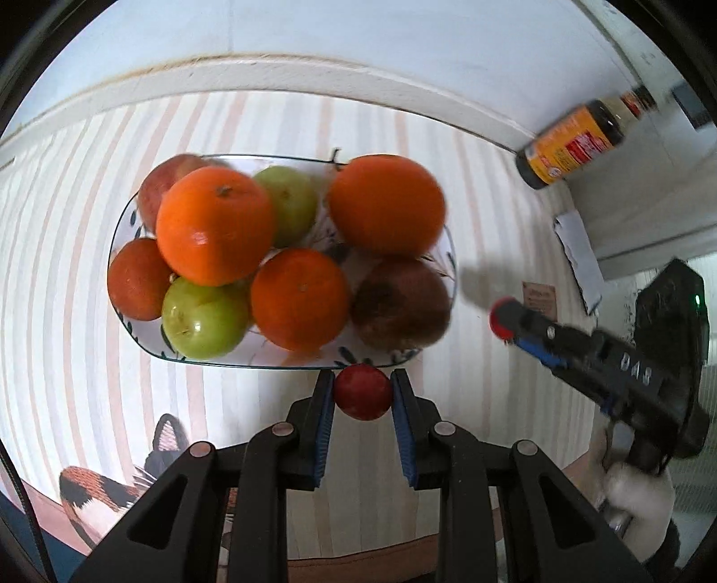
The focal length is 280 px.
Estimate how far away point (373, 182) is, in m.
0.153
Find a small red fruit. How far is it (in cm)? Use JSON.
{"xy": [362, 391], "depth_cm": 10.8}
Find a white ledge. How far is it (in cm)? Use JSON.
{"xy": [269, 76], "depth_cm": 20.1}
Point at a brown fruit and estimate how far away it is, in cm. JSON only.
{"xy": [399, 309], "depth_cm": 15.2}
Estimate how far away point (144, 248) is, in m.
0.124
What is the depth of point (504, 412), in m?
0.250
